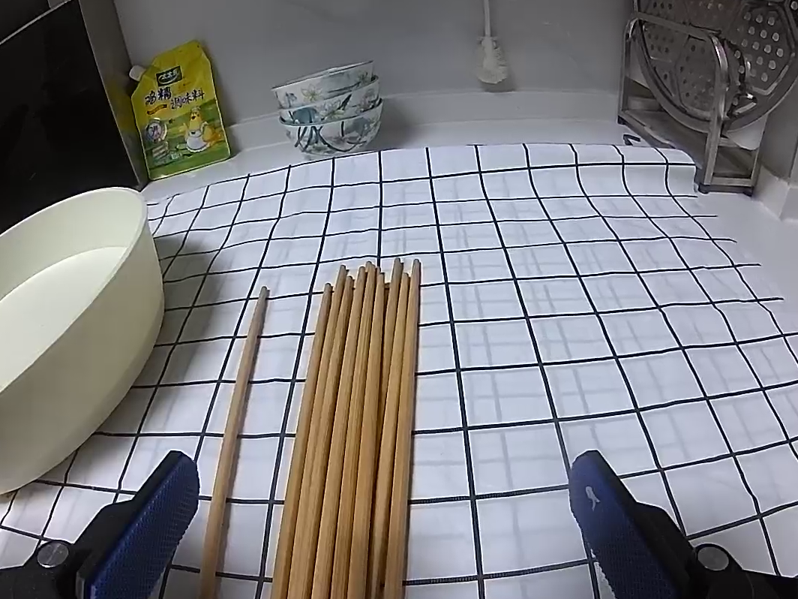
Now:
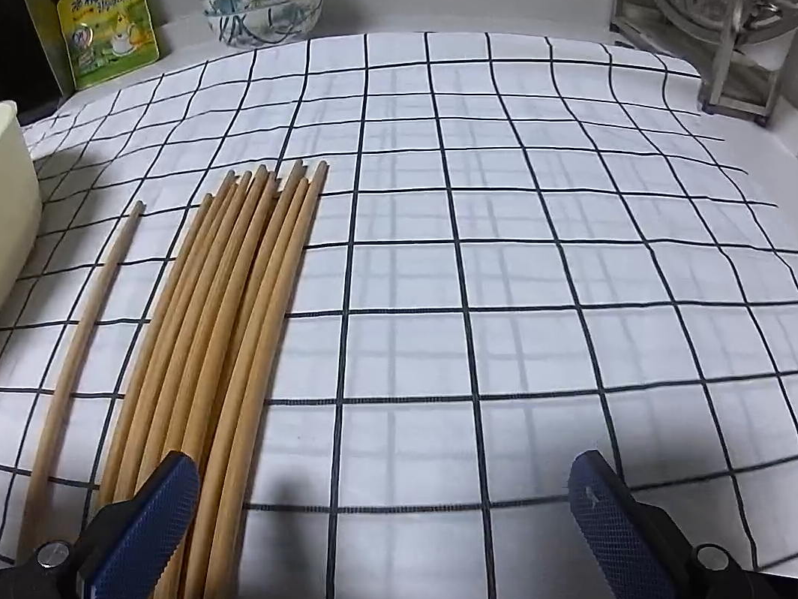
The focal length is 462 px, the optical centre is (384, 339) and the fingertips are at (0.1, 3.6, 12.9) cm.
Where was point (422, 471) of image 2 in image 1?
[529, 467]
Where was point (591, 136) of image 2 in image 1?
[613, 229]
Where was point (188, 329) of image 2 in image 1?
[345, 386]
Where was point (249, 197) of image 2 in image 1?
[367, 287]
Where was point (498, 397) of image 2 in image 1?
[571, 418]
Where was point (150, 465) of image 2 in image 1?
[335, 482]
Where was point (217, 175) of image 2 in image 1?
[328, 268]
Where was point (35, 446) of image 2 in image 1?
[212, 476]
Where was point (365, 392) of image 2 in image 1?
[481, 421]
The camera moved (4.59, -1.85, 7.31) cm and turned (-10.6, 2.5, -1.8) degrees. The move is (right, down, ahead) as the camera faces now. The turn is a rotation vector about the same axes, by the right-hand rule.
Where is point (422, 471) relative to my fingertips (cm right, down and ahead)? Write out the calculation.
Same point in image 1: (529, 467)
Lens distortion: too large to triangulate
Depth by eye ~ 14.3 cm
Right of the camera = (x - centre x) * depth / focal length = (422 - 384) * 14.3 / 462 = 1.2 cm
Down from the camera = (y - centre y) * depth / focal length = (471 - 339) * 14.3 / 462 = 4.1 cm
From the fingertips = (right, down, depth) - fingertips = (1.2, 4.1, 14.3) - (0.1, 3.6, 12.9) = (1.1, 0.5, 1.4) cm
Between the fingers? maybe
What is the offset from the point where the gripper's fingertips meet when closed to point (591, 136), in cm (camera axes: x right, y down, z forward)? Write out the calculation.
Same point in image 1: (613, 229)
Lens distortion: too large to triangulate
Depth by eye ~ 25.1 cm
Right of the camera ~ 13.1 cm
Down from the camera ~ -12.8 cm
From the fingertips = (right, down, depth) - fingertips = (13.1, -12.8, 25.1) - (0.1, 3.6, 12.9) = (13.0, -16.4, 12.2) cm
Between the fingers? no
